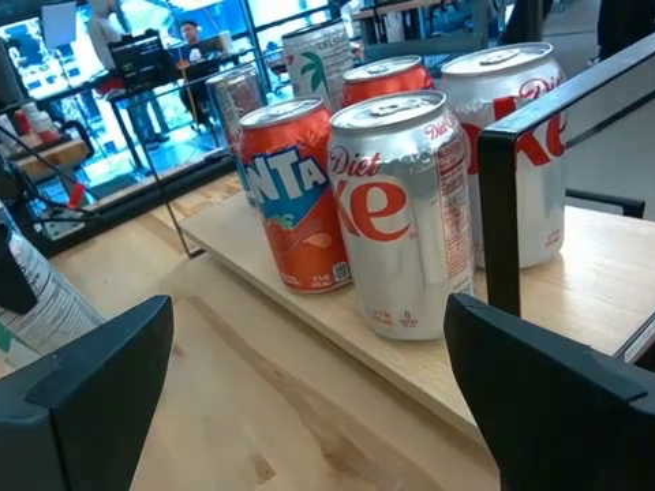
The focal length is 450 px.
The lateral correction needed for the Diet Coke at (x=403, y=205) is to the right.
Distance from the claw tips to the Fanta at (x=294, y=191) is estimated at 172 mm.
